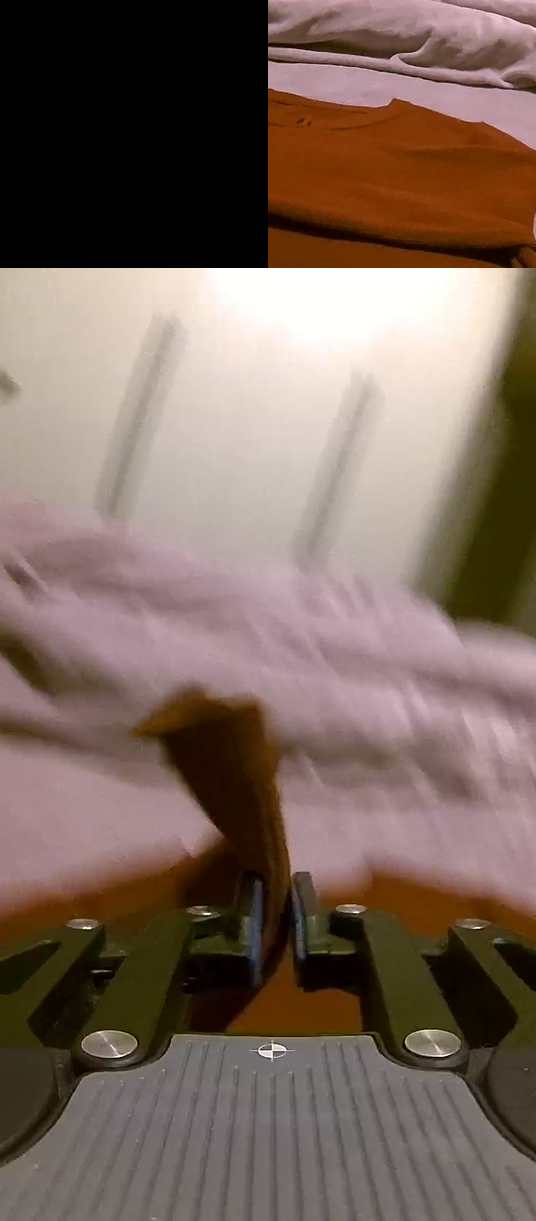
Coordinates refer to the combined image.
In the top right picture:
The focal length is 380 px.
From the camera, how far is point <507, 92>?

Around 58.5 cm.

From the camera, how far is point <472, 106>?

Around 50.9 cm.

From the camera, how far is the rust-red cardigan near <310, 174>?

Around 30.3 cm.

